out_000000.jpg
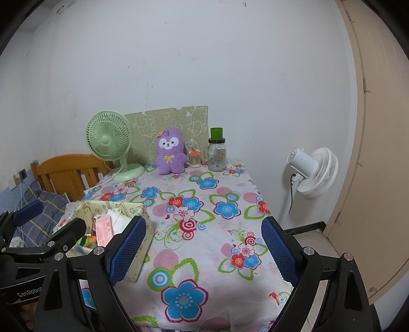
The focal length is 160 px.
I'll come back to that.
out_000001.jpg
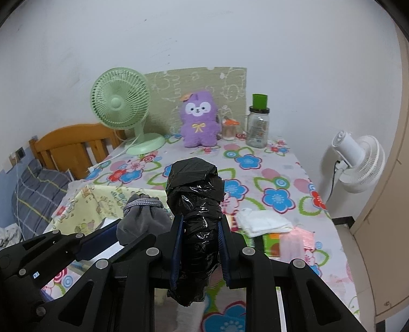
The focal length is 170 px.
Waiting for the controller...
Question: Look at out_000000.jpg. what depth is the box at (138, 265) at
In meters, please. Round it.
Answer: Around 0.26 metres.

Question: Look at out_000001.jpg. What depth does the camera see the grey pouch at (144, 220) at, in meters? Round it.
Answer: That's 0.14 metres.

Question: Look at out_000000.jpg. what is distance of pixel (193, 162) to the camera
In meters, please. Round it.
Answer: Looks like 0.74 metres.

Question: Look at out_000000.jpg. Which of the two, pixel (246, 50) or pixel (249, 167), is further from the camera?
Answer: It's pixel (249, 167).

